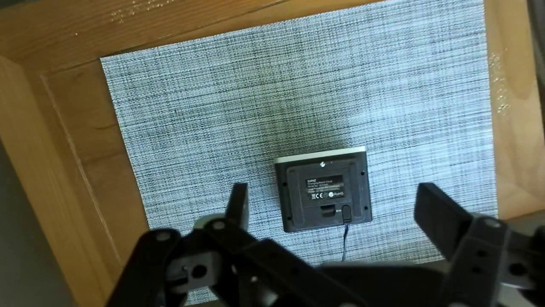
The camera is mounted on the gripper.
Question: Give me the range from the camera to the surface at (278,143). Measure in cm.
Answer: It's roughly 38.5 cm from the lens.

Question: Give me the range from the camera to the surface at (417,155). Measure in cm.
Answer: It's roughly 39.0 cm from the lens.

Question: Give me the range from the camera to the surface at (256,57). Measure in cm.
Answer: It's roughly 36.6 cm from the lens.

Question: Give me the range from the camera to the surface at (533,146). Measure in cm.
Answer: It's roughly 38.9 cm from the lens.

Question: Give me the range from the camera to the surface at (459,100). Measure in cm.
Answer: It's roughly 37.7 cm from the lens.

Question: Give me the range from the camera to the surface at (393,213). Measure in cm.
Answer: It's roughly 40.5 cm from the lens.

